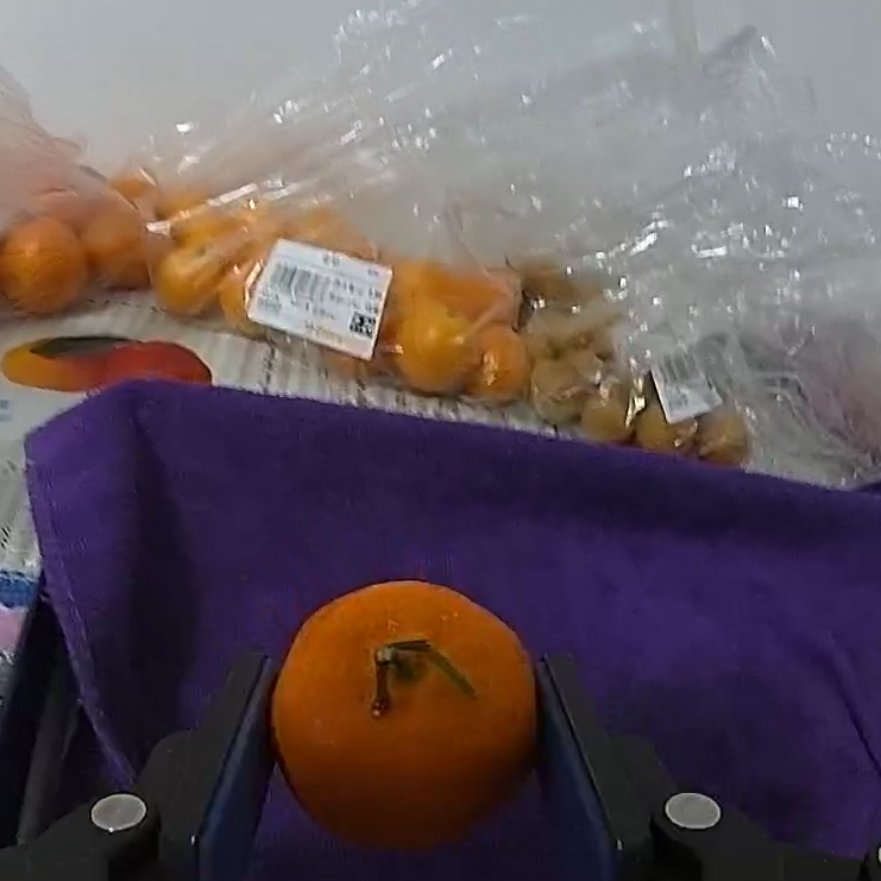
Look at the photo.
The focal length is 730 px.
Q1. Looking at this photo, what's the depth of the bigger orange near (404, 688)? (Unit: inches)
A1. 3.8 inches

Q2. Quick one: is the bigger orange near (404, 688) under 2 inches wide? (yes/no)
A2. yes

